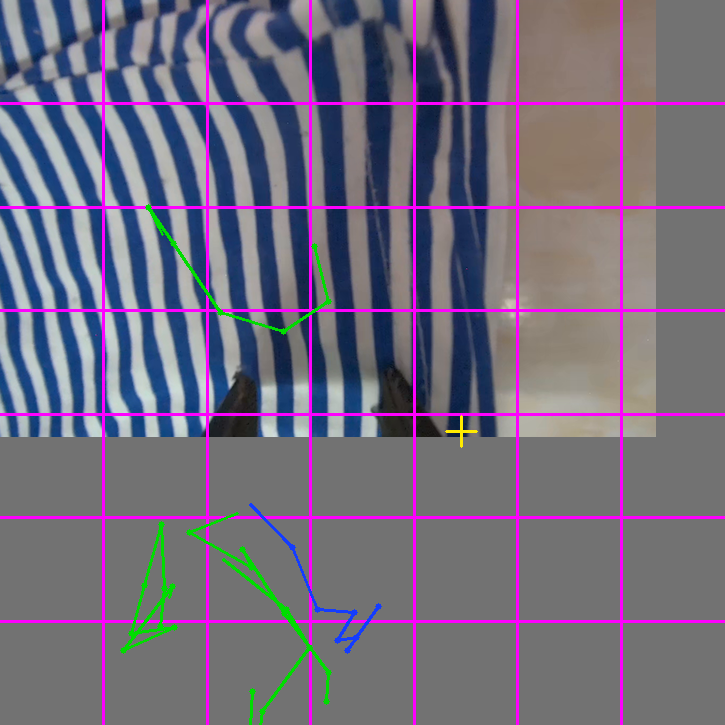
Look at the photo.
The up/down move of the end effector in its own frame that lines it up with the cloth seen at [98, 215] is 3.6 cm up.
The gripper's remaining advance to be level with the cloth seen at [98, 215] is 2.5 cm.
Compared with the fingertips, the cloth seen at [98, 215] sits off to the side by 5.9 cm left.
